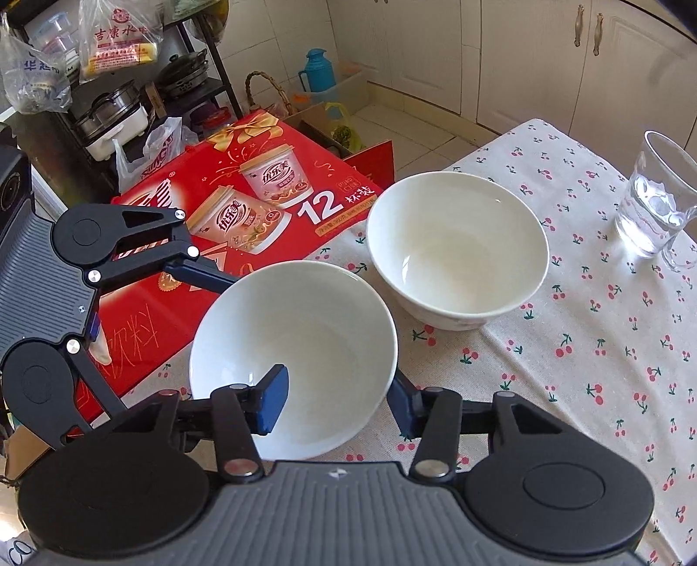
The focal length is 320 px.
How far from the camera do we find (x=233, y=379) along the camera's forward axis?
160 millimetres

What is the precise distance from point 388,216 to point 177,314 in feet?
0.69

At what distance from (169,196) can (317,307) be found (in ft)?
1.11

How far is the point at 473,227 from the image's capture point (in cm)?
20.7

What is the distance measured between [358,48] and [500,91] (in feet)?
2.54

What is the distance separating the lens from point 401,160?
115.6 cm

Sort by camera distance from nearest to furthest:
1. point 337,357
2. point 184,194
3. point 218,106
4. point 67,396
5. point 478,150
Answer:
point 67,396, point 337,357, point 478,150, point 184,194, point 218,106

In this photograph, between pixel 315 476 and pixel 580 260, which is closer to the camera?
pixel 315 476

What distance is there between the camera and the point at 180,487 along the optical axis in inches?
1.88

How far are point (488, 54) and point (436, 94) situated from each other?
349mm

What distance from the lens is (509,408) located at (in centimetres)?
7.9

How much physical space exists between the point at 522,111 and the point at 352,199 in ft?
3.21

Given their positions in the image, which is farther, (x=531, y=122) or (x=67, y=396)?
(x=531, y=122)

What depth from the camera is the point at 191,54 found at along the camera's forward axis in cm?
87.3

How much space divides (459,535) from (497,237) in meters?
0.20

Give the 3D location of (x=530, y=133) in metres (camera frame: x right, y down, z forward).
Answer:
(0.229, -0.197, 0.297)

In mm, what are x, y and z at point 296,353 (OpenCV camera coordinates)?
(-22, 29, 171)

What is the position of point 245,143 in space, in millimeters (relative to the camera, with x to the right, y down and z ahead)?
(-129, -219, 408)

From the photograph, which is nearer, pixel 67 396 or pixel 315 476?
pixel 315 476

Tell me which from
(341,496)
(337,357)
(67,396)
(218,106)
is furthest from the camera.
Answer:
(218,106)

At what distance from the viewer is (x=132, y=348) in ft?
0.88

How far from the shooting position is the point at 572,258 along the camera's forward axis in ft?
0.69

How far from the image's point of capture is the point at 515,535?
3.6 cm
